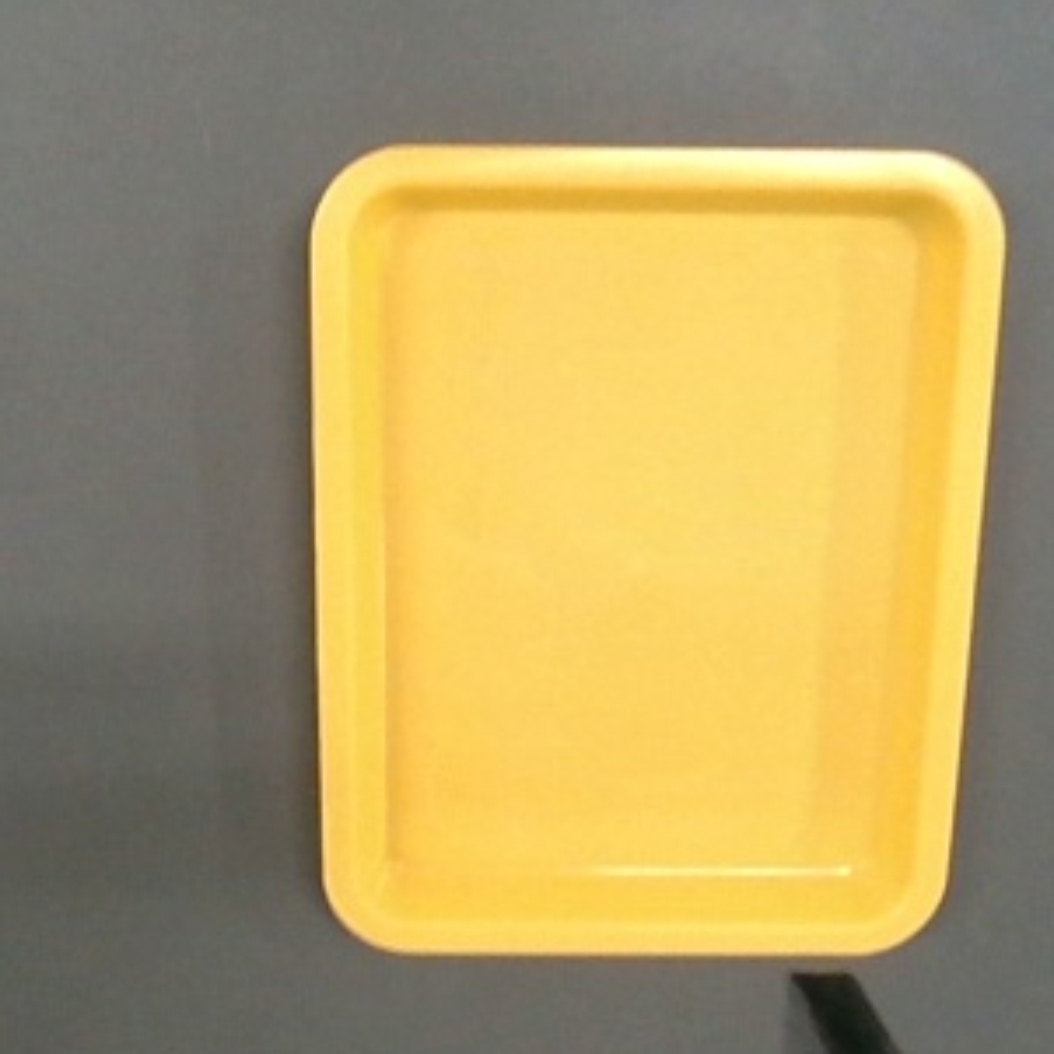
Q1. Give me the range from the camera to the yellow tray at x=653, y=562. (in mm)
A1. Roughly 572 mm.

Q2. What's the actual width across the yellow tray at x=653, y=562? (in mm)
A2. Roughly 266 mm.

